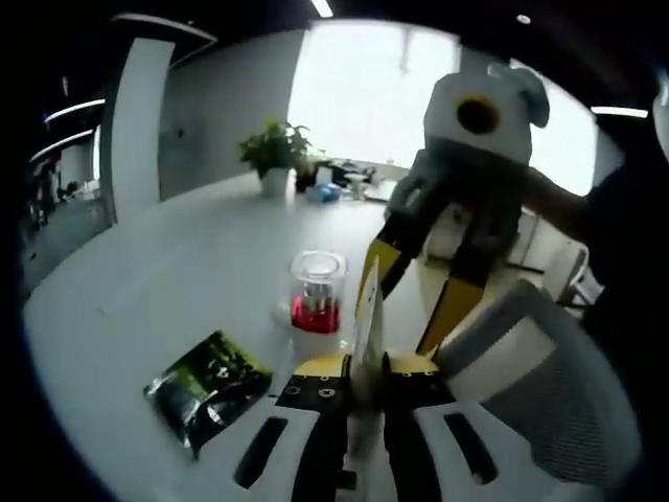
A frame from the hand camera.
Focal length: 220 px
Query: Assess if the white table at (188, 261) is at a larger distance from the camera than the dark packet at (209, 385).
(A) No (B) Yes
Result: B
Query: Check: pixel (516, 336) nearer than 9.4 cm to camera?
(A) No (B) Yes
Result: A
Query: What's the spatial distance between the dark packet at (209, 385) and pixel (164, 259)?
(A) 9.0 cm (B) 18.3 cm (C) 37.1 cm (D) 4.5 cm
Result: C
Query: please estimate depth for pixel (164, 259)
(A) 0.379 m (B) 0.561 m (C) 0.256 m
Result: A
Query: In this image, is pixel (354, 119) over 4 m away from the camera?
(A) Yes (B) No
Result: B
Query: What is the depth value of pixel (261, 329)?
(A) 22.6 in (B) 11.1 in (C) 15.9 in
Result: B
